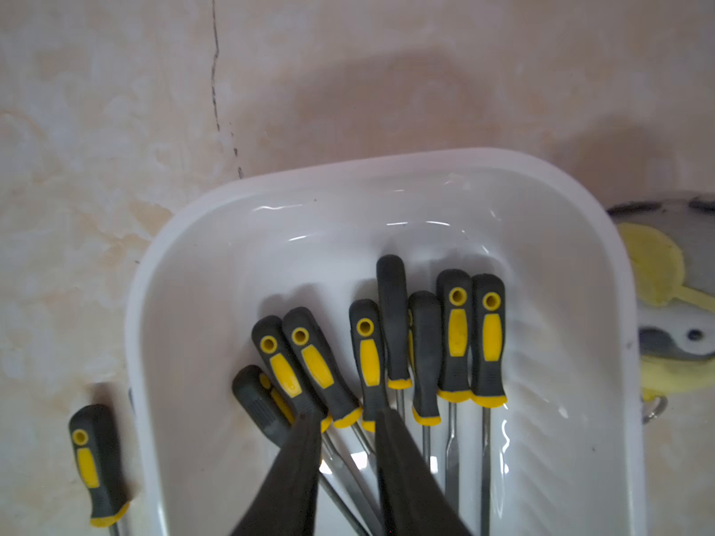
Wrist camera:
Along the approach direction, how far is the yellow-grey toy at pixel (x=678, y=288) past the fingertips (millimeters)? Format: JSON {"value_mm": 34}
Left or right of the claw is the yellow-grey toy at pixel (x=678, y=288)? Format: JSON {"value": "right"}
